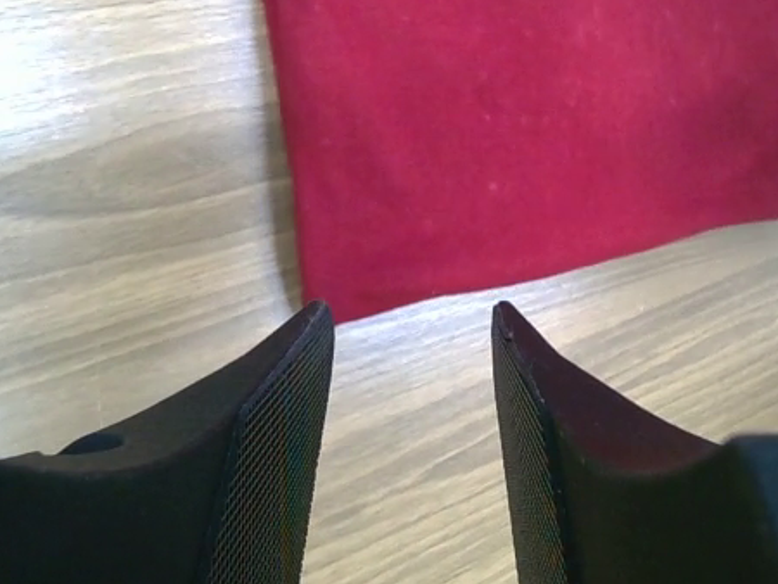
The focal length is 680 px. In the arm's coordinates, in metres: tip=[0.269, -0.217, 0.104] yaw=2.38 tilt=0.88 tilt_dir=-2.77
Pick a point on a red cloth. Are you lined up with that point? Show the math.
Red cloth: at (533, 7)
Spot straight below the gripper: (304, 268)
Gap right in the picture: about 0.090 m
Gap up in the picture: about 0.091 m
Picture right, in the arm's axes = (cos(yaw), sin(yaw)) = (cos(2.38), sin(2.38)) = (-0.724, 0.690)
Picture up, in the arm's axes = (-sin(yaw), cos(yaw)) = (-0.690, -0.724)
Move = gap right * picture right + gap up * picture up = 0.090 * (-0.724, 0.690) + 0.091 * (-0.690, -0.724) = (-0.128, -0.004) m
New position = tip + move = (0.269, -0.217) + (-0.128, -0.004) = (0.141, -0.221) m
Distance to move = sqrt((-0.128)^2 + (-0.004)^2) = 0.128 m
Lined up (within 0.02 m)? 0.128 >= 0.02, so no
